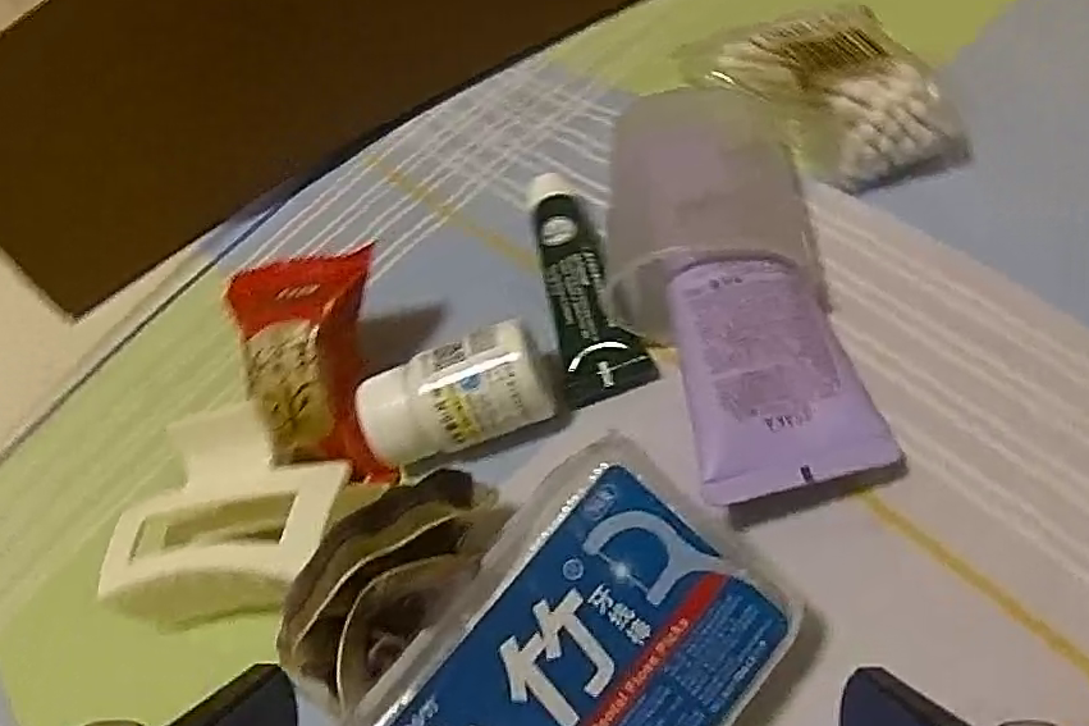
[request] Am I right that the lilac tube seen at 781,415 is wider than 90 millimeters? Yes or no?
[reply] no
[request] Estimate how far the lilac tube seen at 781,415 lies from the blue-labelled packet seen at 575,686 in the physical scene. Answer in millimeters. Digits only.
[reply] 80
